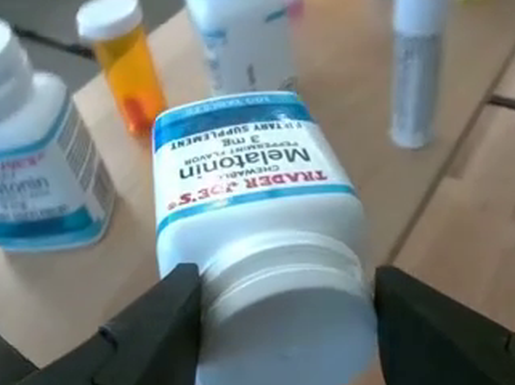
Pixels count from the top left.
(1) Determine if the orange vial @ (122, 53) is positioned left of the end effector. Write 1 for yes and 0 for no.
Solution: 1
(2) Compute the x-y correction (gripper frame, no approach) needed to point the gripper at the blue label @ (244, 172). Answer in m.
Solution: To center the blue label @ (244, 172) on the tool axis, the gripper moves 0.011 metres to the left and 0.022 metres up.
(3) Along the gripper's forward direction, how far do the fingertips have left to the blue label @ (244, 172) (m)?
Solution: The blue label @ (244, 172): 0.015 metres.
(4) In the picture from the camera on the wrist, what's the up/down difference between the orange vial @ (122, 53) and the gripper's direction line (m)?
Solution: Around 0.039 metres up, I think.
